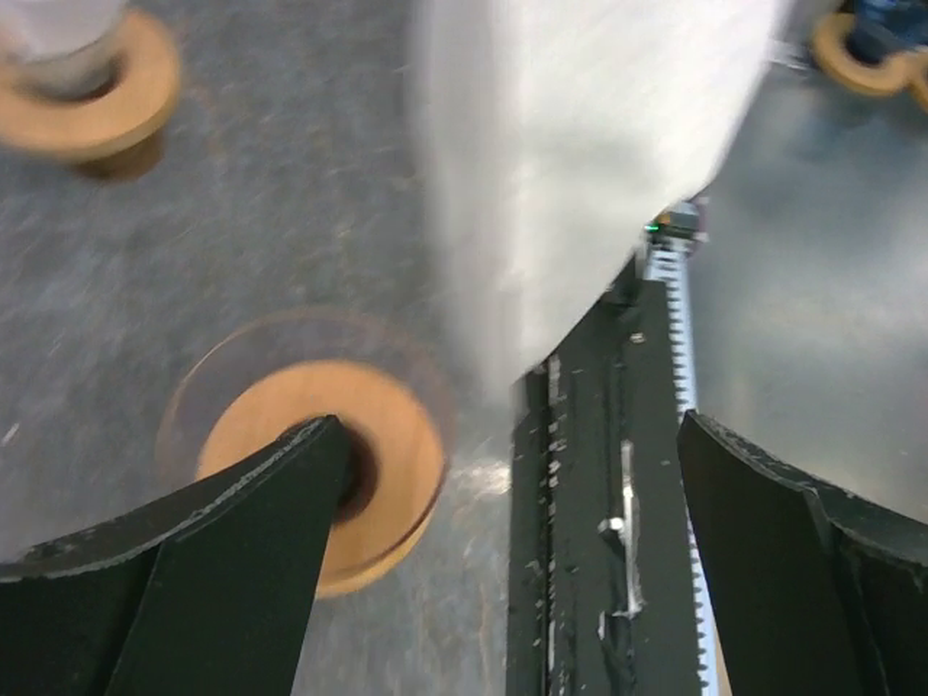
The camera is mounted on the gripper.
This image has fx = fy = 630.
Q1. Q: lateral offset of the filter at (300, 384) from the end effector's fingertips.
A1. Left: 11.4cm.

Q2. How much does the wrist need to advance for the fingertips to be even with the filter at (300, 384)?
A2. About 11.9cm.

